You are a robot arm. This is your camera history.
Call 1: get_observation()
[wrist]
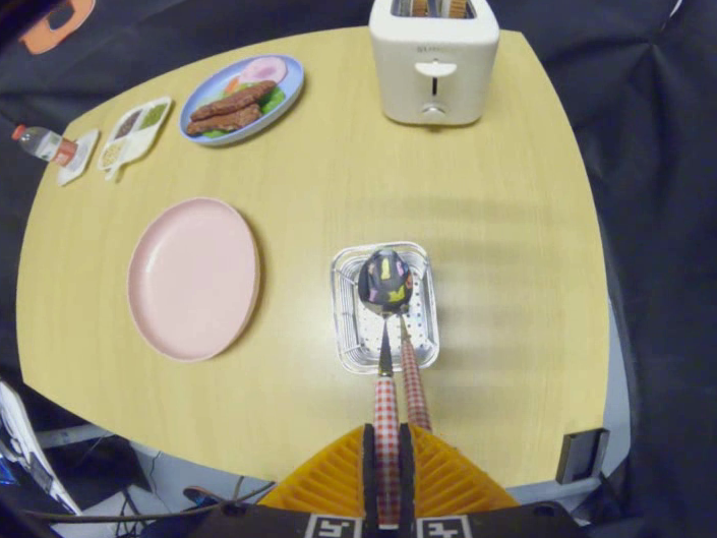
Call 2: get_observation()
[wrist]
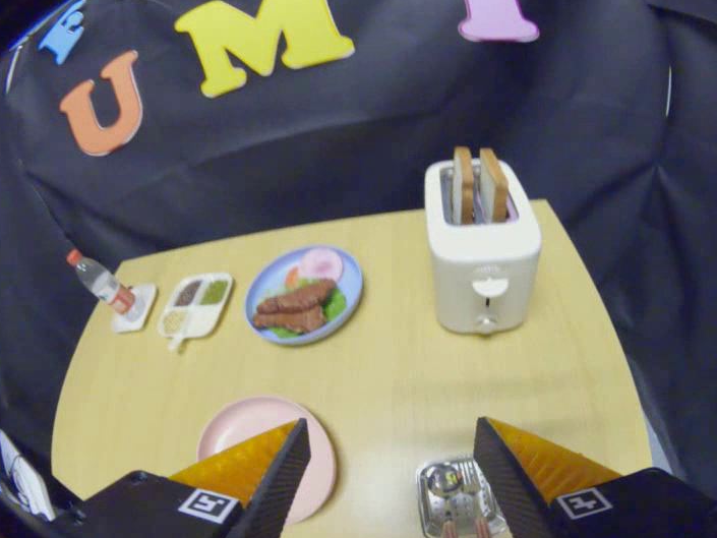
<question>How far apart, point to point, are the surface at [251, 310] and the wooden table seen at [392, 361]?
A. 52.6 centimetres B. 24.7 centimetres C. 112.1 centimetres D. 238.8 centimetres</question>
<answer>B. 24.7 centimetres</answer>
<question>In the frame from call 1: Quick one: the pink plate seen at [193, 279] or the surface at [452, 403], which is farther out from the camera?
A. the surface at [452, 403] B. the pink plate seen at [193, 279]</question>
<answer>B. the pink plate seen at [193, 279]</answer>
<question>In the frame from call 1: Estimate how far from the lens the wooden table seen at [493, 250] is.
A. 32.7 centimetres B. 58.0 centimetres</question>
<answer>A. 32.7 centimetres</answer>
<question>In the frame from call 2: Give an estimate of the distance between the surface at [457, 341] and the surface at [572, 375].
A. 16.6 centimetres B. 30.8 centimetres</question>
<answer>A. 16.6 centimetres</answer>
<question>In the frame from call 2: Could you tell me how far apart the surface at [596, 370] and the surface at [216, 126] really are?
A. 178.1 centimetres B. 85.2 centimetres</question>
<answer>B. 85.2 centimetres</answer>
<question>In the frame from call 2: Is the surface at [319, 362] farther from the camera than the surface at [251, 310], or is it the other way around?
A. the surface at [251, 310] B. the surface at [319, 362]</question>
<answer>A. the surface at [251, 310]</answer>
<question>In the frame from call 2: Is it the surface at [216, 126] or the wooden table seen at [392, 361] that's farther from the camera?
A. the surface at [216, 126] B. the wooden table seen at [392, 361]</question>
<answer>A. the surface at [216, 126]</answer>
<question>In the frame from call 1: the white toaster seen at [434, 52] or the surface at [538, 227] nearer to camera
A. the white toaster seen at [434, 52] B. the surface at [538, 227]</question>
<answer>A. the white toaster seen at [434, 52]</answer>
